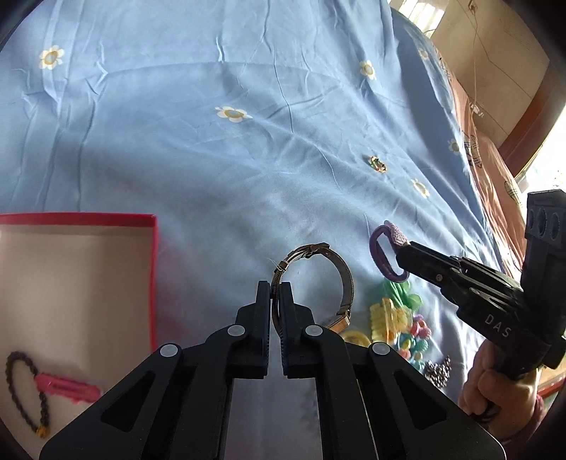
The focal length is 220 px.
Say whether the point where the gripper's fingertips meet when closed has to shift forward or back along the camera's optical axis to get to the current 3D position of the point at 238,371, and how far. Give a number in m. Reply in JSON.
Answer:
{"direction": "back", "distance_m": 0.064}

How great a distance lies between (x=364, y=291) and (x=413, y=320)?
6.6 cm

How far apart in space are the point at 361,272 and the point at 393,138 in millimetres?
374

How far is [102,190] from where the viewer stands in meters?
0.161

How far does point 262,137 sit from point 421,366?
1.005 feet

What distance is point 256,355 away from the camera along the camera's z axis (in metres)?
0.072

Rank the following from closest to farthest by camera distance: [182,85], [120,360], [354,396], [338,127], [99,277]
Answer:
[354,396], [120,360], [99,277], [182,85], [338,127]

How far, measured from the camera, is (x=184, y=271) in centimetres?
15.3

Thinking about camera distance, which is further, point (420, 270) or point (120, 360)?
point (420, 270)

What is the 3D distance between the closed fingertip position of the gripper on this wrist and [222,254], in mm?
58

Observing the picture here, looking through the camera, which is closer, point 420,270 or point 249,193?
point 420,270

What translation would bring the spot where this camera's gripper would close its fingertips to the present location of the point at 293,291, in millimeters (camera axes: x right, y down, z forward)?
(16, 11, 37)

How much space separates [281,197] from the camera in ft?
0.654

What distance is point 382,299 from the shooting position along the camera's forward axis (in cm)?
16.1

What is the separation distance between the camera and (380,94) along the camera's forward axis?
370mm

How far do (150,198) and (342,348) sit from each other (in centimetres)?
18.4

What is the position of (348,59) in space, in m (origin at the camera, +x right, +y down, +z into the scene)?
(0.157, -0.360, 0.325)

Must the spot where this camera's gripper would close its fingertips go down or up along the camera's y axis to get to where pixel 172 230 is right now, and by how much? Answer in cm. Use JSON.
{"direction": "up", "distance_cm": 3.7}

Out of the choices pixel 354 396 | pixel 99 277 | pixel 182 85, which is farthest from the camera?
pixel 182 85

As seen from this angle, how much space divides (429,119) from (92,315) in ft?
2.353

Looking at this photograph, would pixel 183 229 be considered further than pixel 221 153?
No

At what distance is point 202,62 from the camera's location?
0.248 m

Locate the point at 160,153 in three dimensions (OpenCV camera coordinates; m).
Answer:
(-0.111, -0.079, 0.186)

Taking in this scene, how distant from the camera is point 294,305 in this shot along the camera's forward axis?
0.097 metres

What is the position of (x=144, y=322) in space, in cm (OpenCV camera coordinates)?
(-8.7, 6.0, 12.0)

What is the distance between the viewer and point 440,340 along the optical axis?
0.170 m

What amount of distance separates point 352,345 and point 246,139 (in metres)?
0.231
